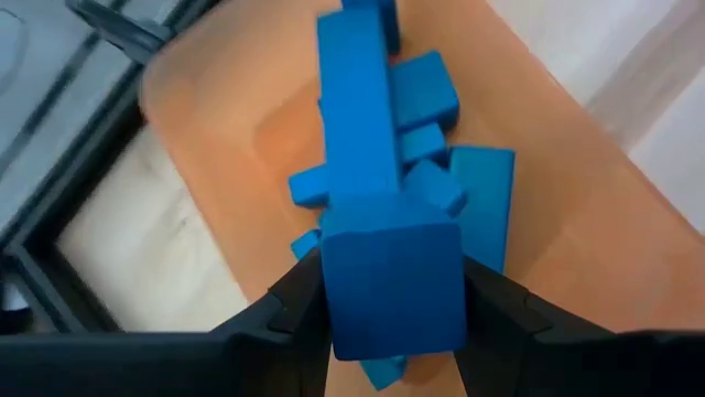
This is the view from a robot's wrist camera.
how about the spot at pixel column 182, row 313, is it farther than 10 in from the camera No
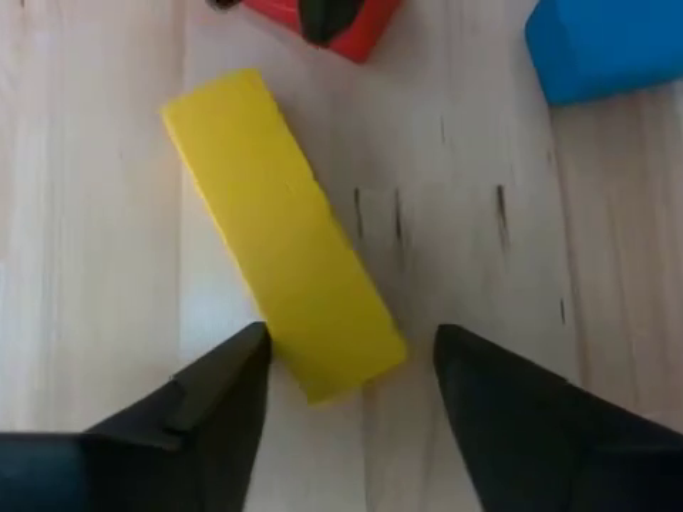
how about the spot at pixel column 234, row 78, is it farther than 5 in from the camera No
